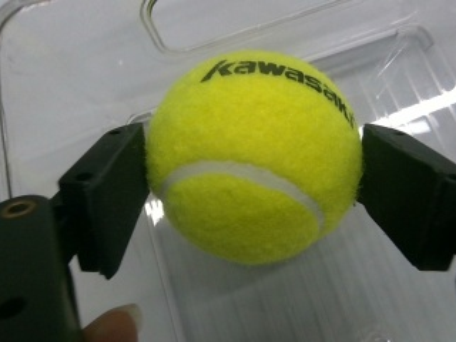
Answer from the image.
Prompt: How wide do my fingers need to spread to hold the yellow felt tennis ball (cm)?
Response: 6.5 cm

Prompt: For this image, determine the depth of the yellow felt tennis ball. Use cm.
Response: 8.1 cm

